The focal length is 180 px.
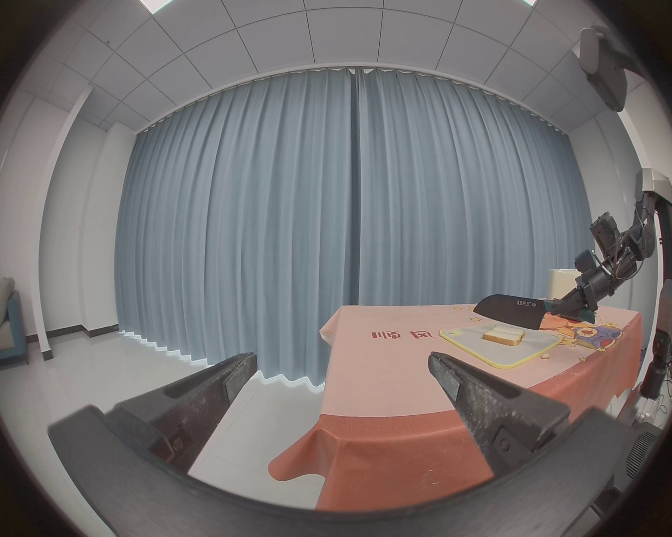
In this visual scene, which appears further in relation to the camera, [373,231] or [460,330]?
[373,231]

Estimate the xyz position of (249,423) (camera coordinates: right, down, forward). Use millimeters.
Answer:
(-491, 889, 780)

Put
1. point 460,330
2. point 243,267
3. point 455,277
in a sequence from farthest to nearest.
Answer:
point 243,267 → point 455,277 → point 460,330

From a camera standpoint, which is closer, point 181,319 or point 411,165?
point 411,165

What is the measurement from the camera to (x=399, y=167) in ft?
3.89

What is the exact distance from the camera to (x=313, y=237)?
1202 mm

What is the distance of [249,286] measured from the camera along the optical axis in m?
1.27

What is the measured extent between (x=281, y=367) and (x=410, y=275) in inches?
46.71

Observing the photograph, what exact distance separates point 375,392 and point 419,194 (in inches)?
50.23

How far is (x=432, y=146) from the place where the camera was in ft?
3.77

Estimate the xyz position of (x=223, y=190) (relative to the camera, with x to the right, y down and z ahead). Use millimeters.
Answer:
(-916, -641, 1267)

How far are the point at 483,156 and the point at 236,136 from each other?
211.9cm

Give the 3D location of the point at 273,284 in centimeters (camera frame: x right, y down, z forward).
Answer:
(-44.3, 11.2, 127.0)

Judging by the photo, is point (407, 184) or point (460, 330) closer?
point (460, 330)

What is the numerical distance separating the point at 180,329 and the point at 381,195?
2044mm

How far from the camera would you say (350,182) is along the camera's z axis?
1.18 m

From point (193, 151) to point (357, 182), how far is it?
165.5cm

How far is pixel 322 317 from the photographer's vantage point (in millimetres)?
1205

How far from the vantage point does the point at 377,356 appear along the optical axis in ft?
0.95

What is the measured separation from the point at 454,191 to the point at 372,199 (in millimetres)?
633

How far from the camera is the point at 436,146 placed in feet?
3.72

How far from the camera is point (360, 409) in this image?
166 mm

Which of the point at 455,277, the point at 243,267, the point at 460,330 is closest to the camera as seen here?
the point at 460,330
